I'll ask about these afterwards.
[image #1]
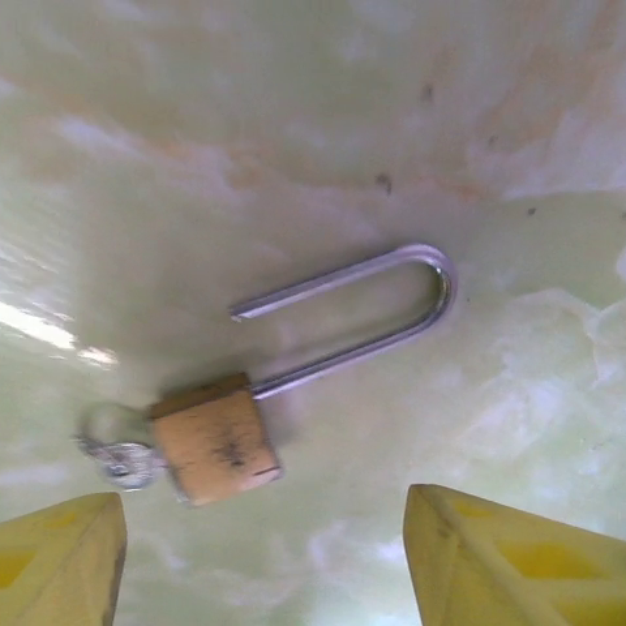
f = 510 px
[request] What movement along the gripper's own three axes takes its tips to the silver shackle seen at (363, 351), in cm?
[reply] 2.5cm right, 1.0cm up and 4.3cm forward
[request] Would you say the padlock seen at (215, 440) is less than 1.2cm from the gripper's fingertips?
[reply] No
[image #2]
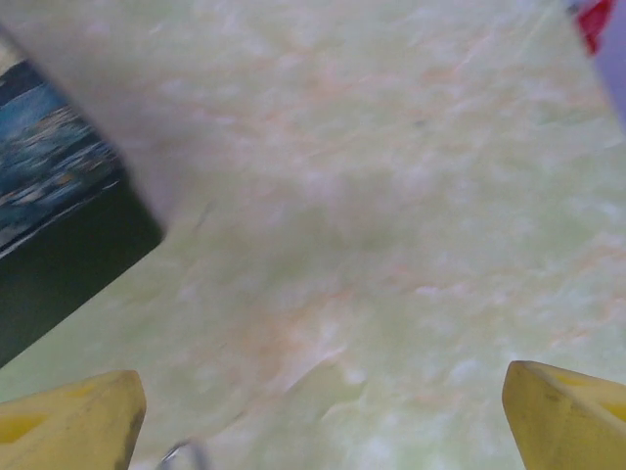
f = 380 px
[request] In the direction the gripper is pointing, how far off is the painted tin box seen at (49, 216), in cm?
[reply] 9.0cm
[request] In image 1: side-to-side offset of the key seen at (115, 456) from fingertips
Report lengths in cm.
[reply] 3.9cm left
